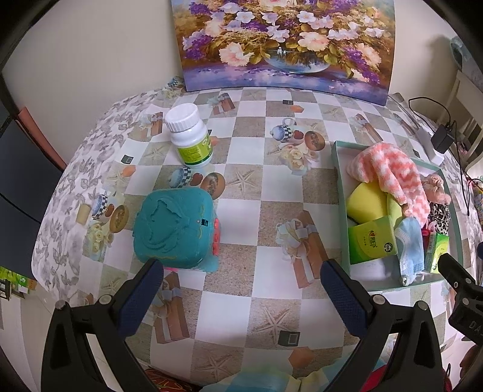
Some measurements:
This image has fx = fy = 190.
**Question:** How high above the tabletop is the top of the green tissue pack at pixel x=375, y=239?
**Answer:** Roughly 60 mm.

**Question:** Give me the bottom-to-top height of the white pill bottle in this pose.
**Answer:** Roughly 101 mm.

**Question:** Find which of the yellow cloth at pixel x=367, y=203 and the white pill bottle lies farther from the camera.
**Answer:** The white pill bottle.

